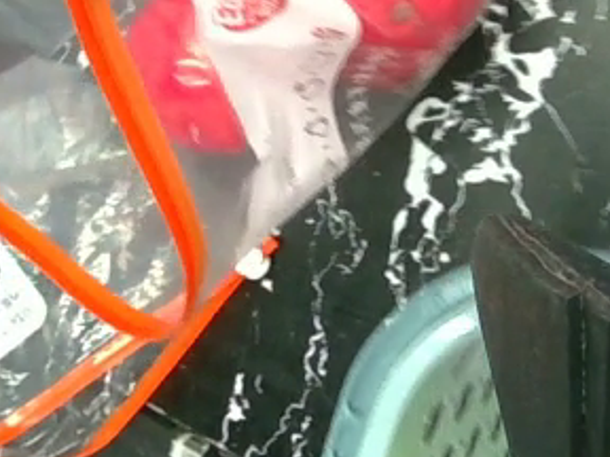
Find the distance between the spot at pixel (267, 301) and the camera.
0.445 m
Which is at less depth: the spot at pixel (142, 373) or the spot at pixel (392, 343)?
The spot at pixel (392, 343)
How far from the camera would you say the spot at pixel (437, 212) is?
0.394 m
I'm trying to tell which is farther from the camera, the spot at pixel (295, 221) or the spot at pixel (564, 362).
The spot at pixel (295, 221)
How far back from the lens is the spot at pixel (346, 443)?
0.229 m
